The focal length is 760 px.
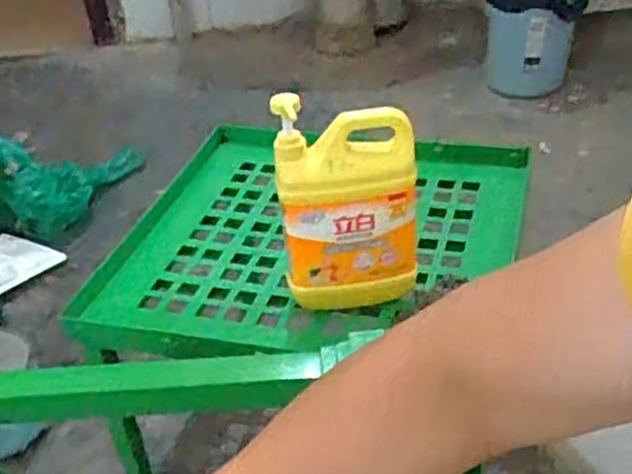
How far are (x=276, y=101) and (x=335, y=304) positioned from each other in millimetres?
245

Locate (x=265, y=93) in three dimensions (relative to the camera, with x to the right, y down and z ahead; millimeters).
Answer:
(-177, -493, 2656)

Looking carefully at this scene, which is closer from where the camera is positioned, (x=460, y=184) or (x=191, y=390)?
(x=191, y=390)

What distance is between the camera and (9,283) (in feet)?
4.763

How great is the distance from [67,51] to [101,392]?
230.0 centimetres

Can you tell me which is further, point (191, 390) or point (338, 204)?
point (338, 204)

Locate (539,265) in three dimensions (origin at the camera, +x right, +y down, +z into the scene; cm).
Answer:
(10.5, 1.4, 35.9)

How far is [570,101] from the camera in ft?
6.170

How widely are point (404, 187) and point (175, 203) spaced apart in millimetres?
420

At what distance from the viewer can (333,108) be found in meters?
2.289

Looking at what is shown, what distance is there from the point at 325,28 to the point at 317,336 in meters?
1.779

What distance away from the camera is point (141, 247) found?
3.298 ft

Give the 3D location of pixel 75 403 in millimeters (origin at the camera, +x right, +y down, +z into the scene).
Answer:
(-179, 124, 559)

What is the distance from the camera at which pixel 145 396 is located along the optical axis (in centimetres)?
55.8

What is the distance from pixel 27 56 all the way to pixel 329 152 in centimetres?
208.7

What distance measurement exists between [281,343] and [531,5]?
4.656ft

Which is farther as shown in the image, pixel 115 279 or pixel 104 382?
pixel 115 279

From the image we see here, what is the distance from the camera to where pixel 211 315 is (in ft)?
2.922

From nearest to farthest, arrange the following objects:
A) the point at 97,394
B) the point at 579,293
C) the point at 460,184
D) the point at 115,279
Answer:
the point at 579,293 < the point at 97,394 < the point at 115,279 < the point at 460,184

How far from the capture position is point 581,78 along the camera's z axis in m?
2.047

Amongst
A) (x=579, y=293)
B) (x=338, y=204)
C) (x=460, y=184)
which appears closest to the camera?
(x=579, y=293)

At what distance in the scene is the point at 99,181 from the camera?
1689 mm

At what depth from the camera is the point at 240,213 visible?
1.070 meters
